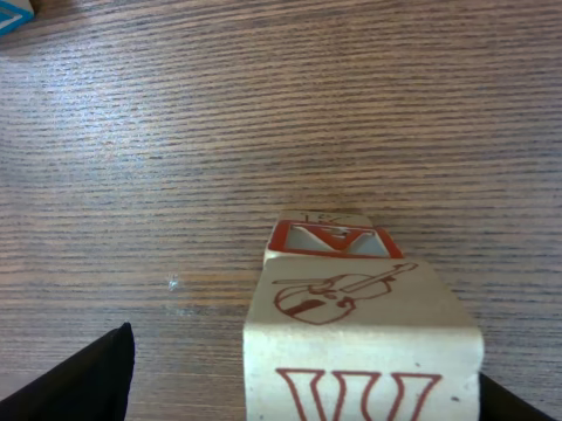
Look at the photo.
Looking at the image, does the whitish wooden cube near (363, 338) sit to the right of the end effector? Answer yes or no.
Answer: yes
